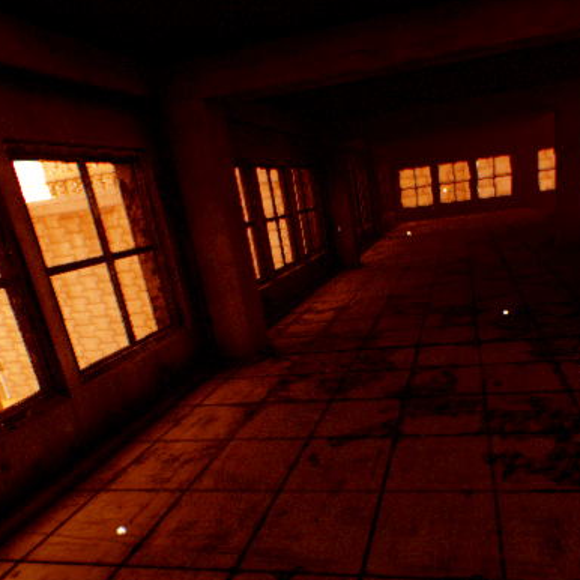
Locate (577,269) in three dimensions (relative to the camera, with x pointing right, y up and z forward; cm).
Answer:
(402, 29, 624)

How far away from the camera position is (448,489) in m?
2.21

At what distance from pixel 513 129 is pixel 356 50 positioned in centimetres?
1411

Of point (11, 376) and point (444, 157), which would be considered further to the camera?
point (11, 376)

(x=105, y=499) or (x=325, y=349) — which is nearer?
(x=105, y=499)

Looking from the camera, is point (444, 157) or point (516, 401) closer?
point (516, 401)

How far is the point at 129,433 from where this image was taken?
3.53 metres

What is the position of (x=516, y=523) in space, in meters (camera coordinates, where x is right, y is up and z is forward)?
(0.98, -1.01, 1.87)

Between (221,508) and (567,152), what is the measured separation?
798 cm

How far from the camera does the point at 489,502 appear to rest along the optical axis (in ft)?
6.70

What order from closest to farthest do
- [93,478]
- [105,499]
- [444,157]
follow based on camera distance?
[105,499], [93,478], [444,157]

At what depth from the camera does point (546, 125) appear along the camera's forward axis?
1614cm

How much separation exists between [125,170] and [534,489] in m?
4.20

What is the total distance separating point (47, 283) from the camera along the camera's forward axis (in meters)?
3.25

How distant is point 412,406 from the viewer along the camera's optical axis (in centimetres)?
316

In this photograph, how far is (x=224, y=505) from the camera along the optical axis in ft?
8.14

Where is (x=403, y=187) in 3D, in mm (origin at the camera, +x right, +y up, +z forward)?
(9029, 7918, 37496)

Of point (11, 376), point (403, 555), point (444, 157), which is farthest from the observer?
point (11, 376)

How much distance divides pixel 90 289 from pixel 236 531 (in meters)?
50.5

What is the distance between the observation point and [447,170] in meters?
36.1

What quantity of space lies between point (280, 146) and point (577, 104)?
484 centimetres

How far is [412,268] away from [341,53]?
202 inches

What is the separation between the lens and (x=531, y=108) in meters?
7.74
